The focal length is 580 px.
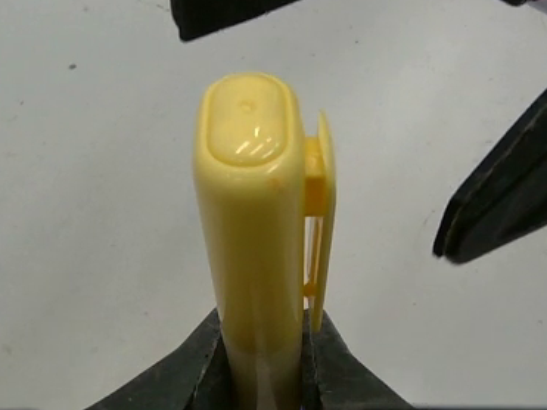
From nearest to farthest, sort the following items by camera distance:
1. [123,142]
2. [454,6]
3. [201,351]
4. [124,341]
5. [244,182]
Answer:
[244,182] < [201,351] < [124,341] < [123,142] < [454,6]

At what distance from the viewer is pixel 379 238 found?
18.03 inches

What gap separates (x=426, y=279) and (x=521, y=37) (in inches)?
13.31

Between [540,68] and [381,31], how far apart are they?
17.3 centimetres

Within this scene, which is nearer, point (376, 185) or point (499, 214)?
point (499, 214)

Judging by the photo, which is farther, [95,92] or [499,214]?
[95,92]

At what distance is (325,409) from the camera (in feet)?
0.259

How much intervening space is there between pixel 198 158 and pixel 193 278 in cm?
34.8

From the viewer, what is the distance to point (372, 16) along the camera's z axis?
609 millimetres

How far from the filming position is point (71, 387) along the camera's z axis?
0.361 meters

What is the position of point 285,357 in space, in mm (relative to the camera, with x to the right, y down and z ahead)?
(2, 28, 105)

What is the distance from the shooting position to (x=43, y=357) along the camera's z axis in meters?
0.369

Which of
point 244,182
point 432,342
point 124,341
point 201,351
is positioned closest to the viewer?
point 244,182

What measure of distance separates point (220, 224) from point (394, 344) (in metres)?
0.357

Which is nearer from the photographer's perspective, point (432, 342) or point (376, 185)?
point (432, 342)

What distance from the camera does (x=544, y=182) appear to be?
0.289ft

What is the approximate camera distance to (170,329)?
39.2 cm

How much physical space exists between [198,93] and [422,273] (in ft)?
0.802

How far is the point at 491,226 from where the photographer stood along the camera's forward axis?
8.9 cm

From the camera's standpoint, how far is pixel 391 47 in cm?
58.6

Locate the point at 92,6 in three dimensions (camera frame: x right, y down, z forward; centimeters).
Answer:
(-16.7, -18.2, 55.5)

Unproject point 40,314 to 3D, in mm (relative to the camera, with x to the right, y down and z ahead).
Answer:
(-155, 73, 384)

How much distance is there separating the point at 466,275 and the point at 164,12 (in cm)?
36.6
